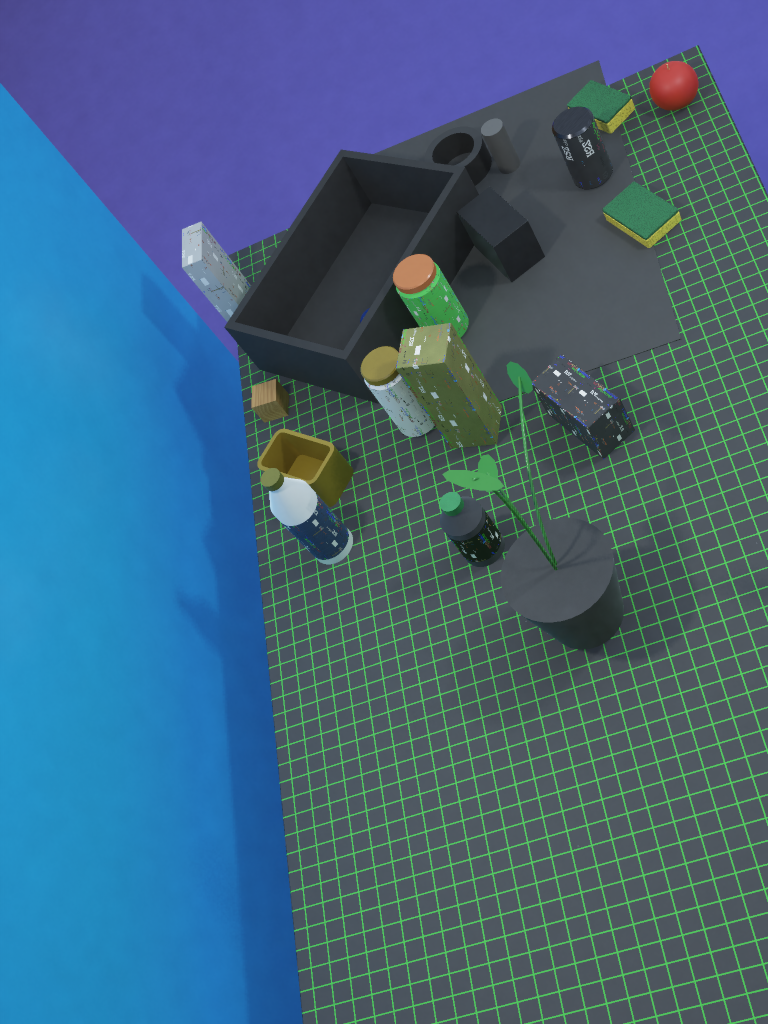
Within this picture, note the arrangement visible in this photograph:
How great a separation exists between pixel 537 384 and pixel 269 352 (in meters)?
0.486

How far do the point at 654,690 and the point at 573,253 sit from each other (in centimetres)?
75.1

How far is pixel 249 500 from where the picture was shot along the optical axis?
2.407 metres

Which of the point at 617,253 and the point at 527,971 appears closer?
the point at 527,971

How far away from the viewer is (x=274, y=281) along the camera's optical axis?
2.134 m

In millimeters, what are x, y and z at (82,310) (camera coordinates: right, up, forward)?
(-471, 315, 2022)

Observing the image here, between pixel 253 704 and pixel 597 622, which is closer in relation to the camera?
pixel 597 622

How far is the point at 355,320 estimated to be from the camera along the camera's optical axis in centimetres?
214.4

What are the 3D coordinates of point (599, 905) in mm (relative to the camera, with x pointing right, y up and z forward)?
(251, -458, 1506)

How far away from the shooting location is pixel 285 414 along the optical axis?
2103 millimetres

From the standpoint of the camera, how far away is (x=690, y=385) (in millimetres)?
1812

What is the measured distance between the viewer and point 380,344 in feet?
6.555

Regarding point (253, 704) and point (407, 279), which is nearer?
point (407, 279)

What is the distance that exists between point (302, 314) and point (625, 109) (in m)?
0.628

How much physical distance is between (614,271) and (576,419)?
0.329 meters

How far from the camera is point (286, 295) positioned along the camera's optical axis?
2165 mm

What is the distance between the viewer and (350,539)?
191.5cm
